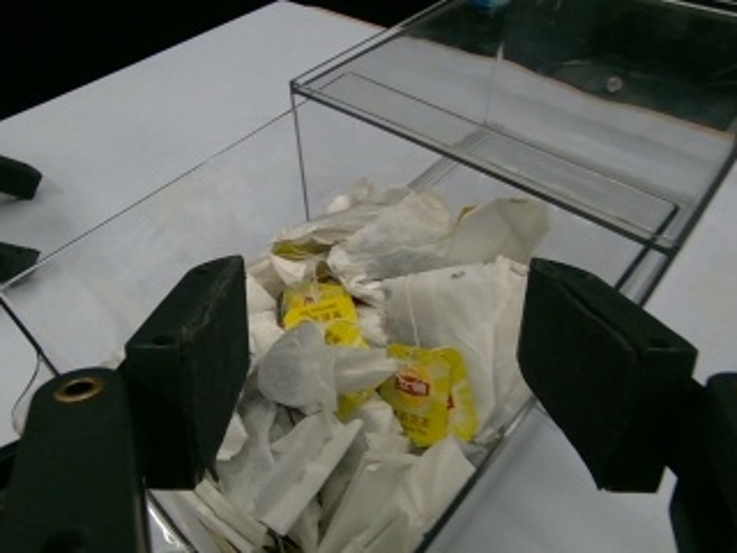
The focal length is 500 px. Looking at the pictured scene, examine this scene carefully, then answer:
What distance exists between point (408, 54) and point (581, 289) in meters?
0.20

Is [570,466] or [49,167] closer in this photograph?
[570,466]

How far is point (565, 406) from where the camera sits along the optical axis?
0.286ft

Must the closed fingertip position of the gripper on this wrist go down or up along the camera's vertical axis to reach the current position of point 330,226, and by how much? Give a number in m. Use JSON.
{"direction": "up", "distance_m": 0.028}

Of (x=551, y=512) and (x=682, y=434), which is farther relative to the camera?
(x=551, y=512)

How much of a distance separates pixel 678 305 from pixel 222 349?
264 millimetres

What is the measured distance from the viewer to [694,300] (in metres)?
0.27

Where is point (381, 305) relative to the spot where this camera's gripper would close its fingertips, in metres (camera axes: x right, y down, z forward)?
(0.002, 0.005, 0.091)

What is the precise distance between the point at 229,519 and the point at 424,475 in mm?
62

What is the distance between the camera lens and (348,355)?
0.494 feet

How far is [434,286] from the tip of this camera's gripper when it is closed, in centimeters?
7.3

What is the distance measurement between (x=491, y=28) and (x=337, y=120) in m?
0.16

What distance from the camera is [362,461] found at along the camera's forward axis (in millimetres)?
153

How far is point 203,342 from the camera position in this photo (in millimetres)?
74

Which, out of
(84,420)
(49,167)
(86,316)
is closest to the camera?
(84,420)

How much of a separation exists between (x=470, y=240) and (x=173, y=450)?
0.457 ft

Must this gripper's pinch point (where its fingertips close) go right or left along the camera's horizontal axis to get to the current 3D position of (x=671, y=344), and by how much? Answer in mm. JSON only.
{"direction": "right", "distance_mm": 38}

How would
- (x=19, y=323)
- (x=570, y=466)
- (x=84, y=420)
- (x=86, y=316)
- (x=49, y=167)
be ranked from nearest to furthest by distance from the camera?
(x=84, y=420), (x=19, y=323), (x=86, y=316), (x=570, y=466), (x=49, y=167)

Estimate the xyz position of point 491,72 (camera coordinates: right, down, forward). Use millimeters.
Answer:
(84, -139, 344)

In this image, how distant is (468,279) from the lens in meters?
0.18

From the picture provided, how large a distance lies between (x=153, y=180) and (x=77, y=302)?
192mm

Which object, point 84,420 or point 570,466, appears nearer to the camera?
point 84,420

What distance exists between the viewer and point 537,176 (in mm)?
163

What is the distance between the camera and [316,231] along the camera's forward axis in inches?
8.36

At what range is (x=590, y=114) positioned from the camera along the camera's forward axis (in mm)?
327

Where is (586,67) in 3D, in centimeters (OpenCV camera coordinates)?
(13.2, -12.7, 31.0)

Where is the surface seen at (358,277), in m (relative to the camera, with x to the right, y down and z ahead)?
(-0.004, 0.000, 0.204)
